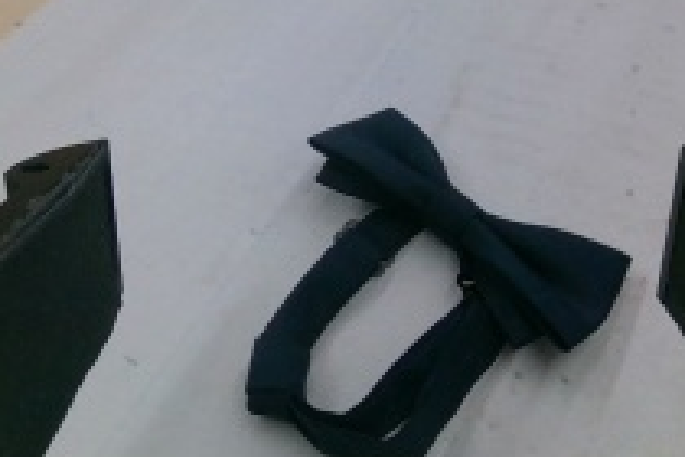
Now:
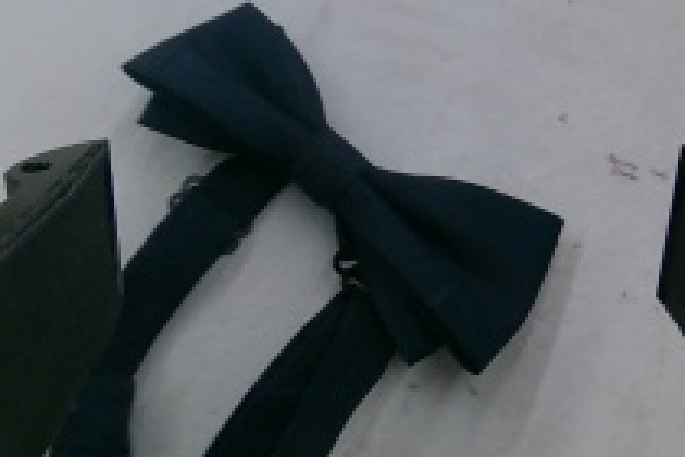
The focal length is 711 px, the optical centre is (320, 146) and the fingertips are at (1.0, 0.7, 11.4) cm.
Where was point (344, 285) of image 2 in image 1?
[465, 296]
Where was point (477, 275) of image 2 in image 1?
[566, 290]
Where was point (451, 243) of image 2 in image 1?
[546, 267]
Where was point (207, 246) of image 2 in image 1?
[360, 269]
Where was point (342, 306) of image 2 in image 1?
[464, 308]
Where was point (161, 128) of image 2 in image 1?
[330, 184]
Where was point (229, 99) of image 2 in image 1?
[381, 163]
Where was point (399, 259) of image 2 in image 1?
[508, 271]
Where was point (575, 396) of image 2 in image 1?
[646, 387]
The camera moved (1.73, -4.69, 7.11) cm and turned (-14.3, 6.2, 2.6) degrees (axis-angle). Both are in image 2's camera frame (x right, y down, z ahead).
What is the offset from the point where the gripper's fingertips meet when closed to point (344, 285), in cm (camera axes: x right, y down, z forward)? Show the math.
In image 1: (465, 296)
Lens distortion: small
With the camera's turn undone = (465, 296) rotated by (14.3, -6.2, -2.6) degrees = (386, 111)
Parallax in y = 111 - 285 = -174 px
Pixels from centre = 111 - 146 = -35 px
Depth = (focal length * move down - pixels from centre * move ahead) / parallax = (711 * (-4.69) - (-35) * 7.11) / (-174) = (-3334.59 - (-248.85)) / (-174) = -3085.74 / (-174) = 17.7 cm
Right of the camera = (x - centre x) * depth / focal length = (344 - 320) * 17.7 / 711 = 0.6 cm
Down from the camera = (y - centre y) * depth / focal length = (285 - 146) * 17.7 / 711 = 3.5 cm
From the fingertips = (right, down, depth) - fingertips = (0.6, 3.5, 17.7) - (1.0, 0.7, 11.4) = (-0.4, 2.8, 6.3) cm
Between the fingers? no
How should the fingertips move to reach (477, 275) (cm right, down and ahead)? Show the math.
In image 1: (566, 290)
Lens distortion: small
With the camera's turn undone = (566, 290) rotated by (14.3, -6.2, -2.6) degrees = (481, 100)
Parallax in y = 100 - 275 = -175 px
Pixels from centre = 100 - 146 = -46 px
Depth = (focal length * move down - pixels from centre * move ahead) / parallax = (711 * (-4.69) - (-46) * 7.11) / (-175) = (-3334.59 - (-327.06)) / (-175) = -3007.53 / (-175) = 17.2 cm
Right of the camera = (x - centre x) * depth / focal length = (477 - 320) * 17.2 / 711 = 3.8 cm
Down from the camera = (y - centre y) * depth / focal length = (275 - 146) * 17.2 / 711 = 3.1 cm
From the fingertips = (right, down, depth) - fingertips = (3.8, 3.1, 17.2) - (1.0, 0.7, 11.4) = (2.8, 2.4, 5.8) cm
Between the fingers? no
